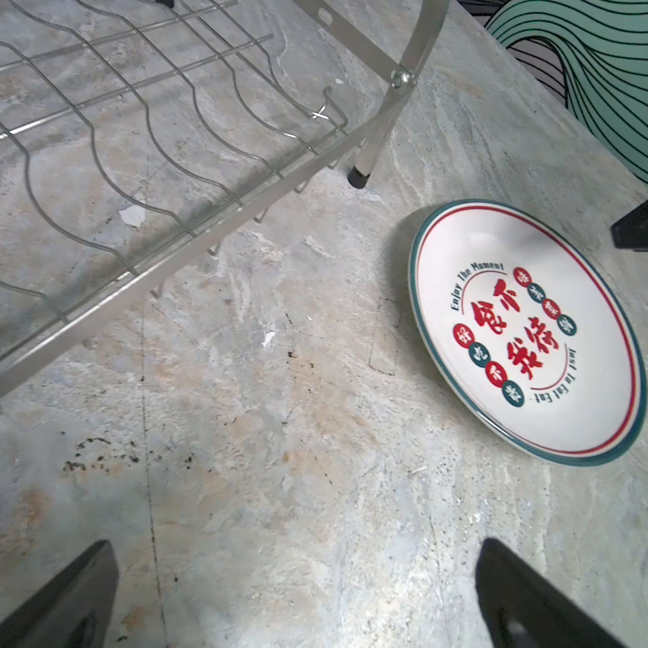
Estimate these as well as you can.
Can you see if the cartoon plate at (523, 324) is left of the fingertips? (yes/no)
no

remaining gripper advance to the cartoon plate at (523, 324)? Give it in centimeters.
About 20.7 cm along the axis.

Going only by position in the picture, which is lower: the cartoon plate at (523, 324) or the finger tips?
In the picture, the finger tips appear lower than the cartoon plate at (523, 324).

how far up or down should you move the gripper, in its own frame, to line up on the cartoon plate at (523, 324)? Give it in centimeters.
The gripper should go 3.4 cm down.

